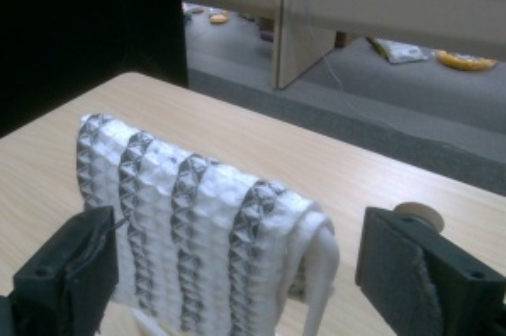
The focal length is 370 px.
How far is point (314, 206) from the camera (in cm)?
14.8
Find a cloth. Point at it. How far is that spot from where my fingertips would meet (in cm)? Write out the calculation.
Where the fingertips would meet: pixel (232, 225), depth ≈ 11.2 cm
Cloth: pixel (219, 246), depth ≈ 17.2 cm
Ahead = object depth - fingertip depth = 17.2 - 11.2 = 6.0 cm
Right of the fingertips ≈ -0.1 cm
Down from the fingertips ≈ 1.4 cm
Total distance = √(ahead² + right² + down²) = √(6.0² + (-0.1)² + 1.4²) = 6.2 cm
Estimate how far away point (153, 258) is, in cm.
22.0
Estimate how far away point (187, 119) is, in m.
0.56
